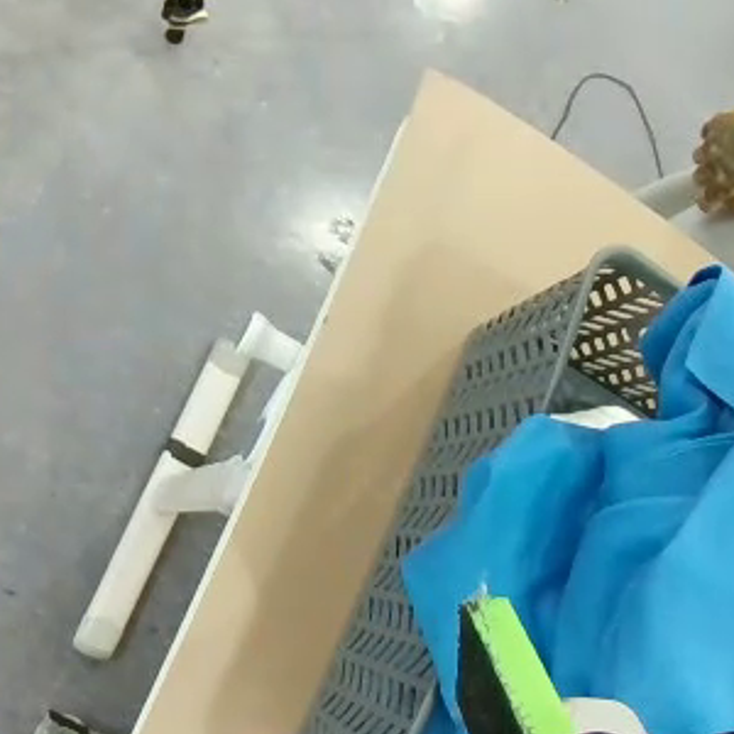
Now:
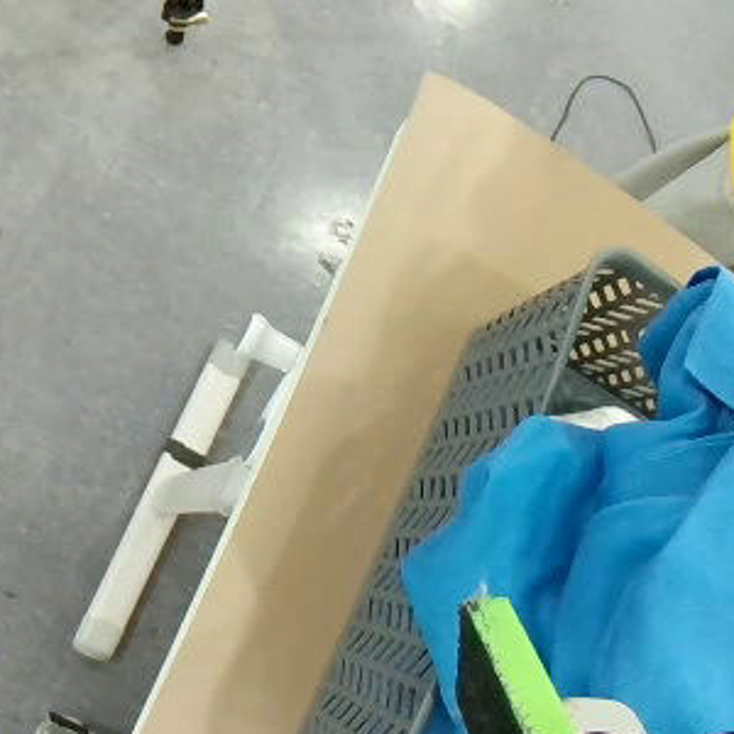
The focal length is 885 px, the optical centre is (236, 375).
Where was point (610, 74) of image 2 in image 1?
[610, 73]
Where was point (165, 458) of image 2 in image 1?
[165, 457]
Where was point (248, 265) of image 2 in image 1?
[248, 263]
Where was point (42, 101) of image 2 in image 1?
[42, 99]
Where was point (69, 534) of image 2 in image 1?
[69, 533]
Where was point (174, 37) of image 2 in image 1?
[174, 36]
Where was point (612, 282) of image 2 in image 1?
[613, 281]
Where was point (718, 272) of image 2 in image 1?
[719, 271]
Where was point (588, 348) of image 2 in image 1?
[589, 347]
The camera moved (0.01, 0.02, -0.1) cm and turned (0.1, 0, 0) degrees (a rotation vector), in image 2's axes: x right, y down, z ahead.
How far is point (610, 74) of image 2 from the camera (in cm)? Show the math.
In image 1: (610, 73)
Lens distortion: too large to triangulate
Depth by eye ≈ 167.9 cm
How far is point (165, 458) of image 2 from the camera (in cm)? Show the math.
In image 1: (165, 457)
Lens distortion: small
With the camera's turn undone = (165, 457) rotated by (-0.1, 0, 0) degrees = (165, 459)
Shift in y = 459 - 458 = 1 px, too small to triangulate
Depth by eye ≈ 128.6 cm
